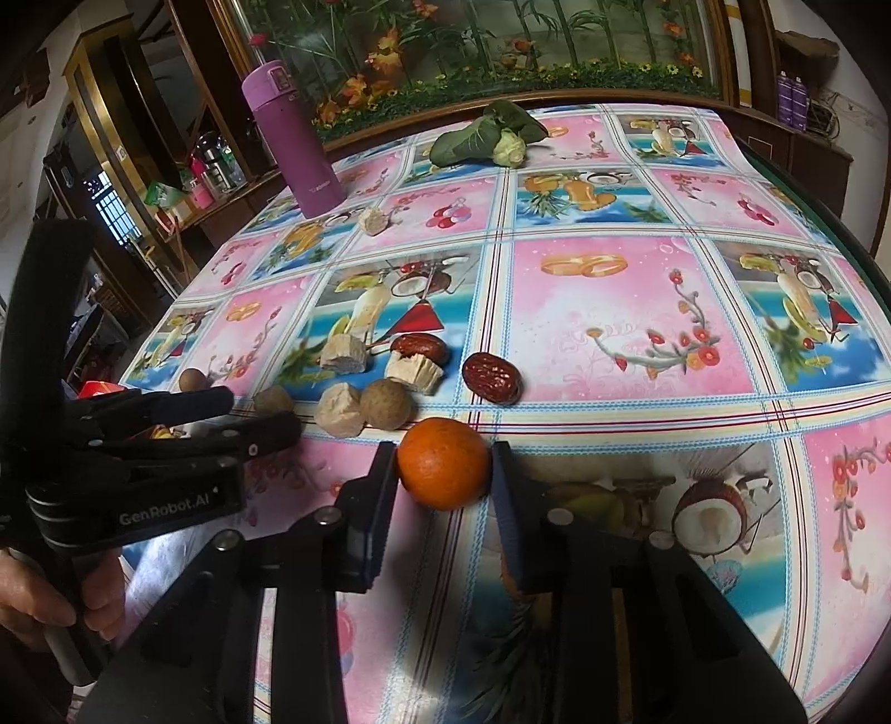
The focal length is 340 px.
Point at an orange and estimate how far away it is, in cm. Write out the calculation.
Location: (440, 456)
Edges: (397, 464), (489, 464)
Size in pixels = 489 - 397 = 92 px
Real size ≈ 3.0 cm
Depth = focal length · real size / size in pixels = 340 · 3.0 / 92 = 11.1 cm
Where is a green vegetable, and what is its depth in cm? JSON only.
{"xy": [508, 152], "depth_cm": 30.1}
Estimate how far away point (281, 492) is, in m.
0.144
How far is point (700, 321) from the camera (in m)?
0.137
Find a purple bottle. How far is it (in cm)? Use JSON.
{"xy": [273, 99], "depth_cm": 26.6}
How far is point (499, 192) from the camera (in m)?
0.281
